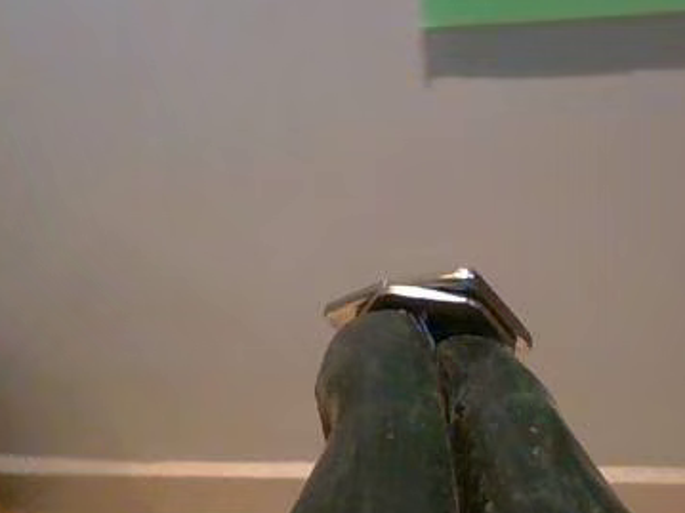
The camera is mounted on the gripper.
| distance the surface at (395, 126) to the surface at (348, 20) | 96 millimeters |
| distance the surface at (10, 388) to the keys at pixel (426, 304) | 876 millimeters |
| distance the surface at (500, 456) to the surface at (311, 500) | 17 millimeters |
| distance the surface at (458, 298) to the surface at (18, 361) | 845 millimeters |
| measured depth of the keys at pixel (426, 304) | 98 millimeters |
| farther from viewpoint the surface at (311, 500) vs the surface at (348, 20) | the surface at (348, 20) |
